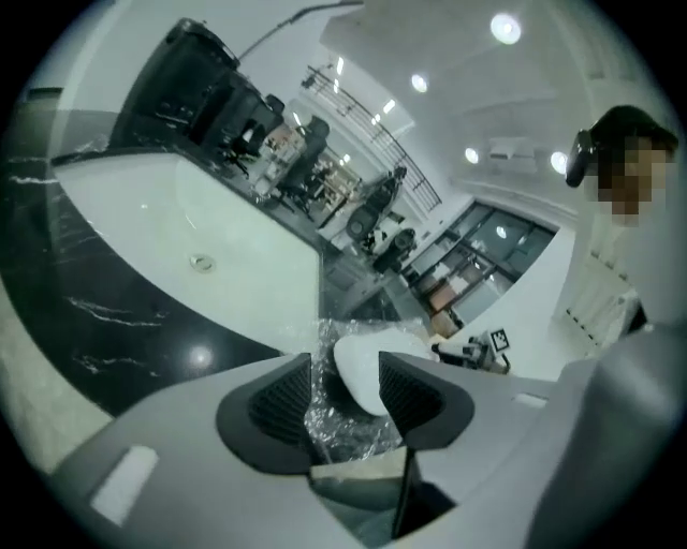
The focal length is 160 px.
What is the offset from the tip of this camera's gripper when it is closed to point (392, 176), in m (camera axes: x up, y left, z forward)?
(1.203, -0.567, 1.573)

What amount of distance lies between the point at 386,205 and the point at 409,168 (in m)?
4.977

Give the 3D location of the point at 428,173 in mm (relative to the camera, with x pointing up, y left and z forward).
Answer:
(3911, -3301, 5215)

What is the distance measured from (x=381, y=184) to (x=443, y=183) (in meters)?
5.902

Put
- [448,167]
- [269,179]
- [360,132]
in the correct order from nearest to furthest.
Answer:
[269,179] → [360,132] → [448,167]

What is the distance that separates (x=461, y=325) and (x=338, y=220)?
409.0cm

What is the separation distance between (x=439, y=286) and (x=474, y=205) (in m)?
3.571

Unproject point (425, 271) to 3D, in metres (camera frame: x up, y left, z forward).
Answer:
(0.078, -2.887, 5.305)

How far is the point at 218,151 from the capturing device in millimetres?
1166

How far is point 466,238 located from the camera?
15.107 ft

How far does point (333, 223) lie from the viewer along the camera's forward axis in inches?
83.09

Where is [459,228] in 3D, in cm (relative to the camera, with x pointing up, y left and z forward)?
(163.6, -421.4, 498.7)

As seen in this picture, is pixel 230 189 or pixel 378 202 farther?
pixel 378 202

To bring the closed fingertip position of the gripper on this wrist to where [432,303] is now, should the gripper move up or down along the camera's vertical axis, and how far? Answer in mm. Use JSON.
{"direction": "down", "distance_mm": 869}

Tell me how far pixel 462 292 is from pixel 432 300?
0.938 metres

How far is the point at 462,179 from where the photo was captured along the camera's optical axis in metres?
4.971

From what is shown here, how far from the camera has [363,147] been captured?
4.518m

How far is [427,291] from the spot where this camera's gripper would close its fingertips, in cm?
550.7

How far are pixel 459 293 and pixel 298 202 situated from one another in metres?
4.736

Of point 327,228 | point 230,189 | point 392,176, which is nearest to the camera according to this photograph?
point 230,189

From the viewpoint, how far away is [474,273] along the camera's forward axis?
3899 mm

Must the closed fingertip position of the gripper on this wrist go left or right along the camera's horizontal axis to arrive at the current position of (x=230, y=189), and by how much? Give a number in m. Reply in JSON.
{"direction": "left", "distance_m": 0.250}

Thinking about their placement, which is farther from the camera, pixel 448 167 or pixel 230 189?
pixel 448 167

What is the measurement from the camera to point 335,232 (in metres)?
2.128

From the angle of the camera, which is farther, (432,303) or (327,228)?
(432,303)

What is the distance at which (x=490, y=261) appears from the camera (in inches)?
144.63

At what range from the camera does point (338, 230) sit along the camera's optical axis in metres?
2.109
